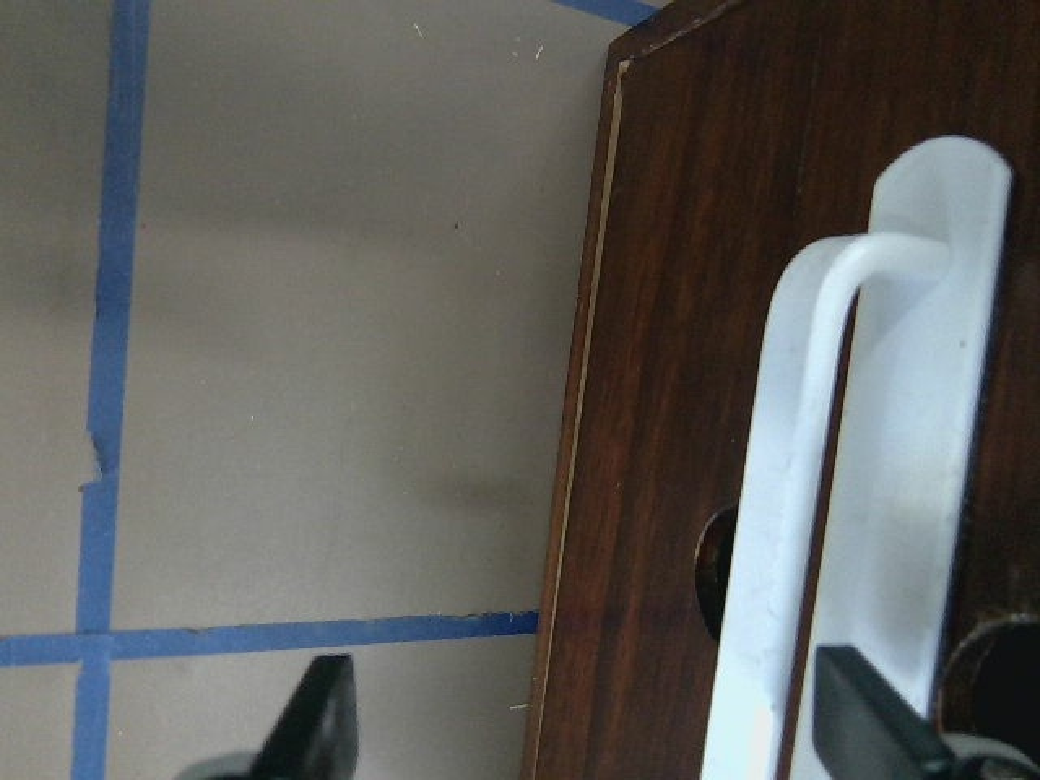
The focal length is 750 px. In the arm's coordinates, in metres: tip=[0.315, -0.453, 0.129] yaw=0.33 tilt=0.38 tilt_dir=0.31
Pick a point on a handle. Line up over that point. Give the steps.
Handle: at (918, 268)
Where the gripper would land: (426, 515)
Gap right in the image ~ 0.056 m
Gap up in the image ~ 0.082 m
Image right, in the arm's axes = (cos(yaw), sin(yaw)) = (cos(0.33), sin(0.33)) = (0.946, 0.324)
Image up, in the arm's axes = (-sin(yaw), cos(yaw)) = (-0.324, 0.946)
Move = gap right * image right + gap up * image up = 0.056 * (0.946, 0.324) + 0.082 * (-0.324, 0.946) = (0.026, 0.096) m
Target = tip + move = (0.315, -0.453) + (0.026, 0.096) = (0.341, -0.357) m
Distance to move = sqrt(0.026**2 + 0.096**2) = 0.099 m
Lined up before the move (within 0.02 m)? 0.099 >= 0.02, so no
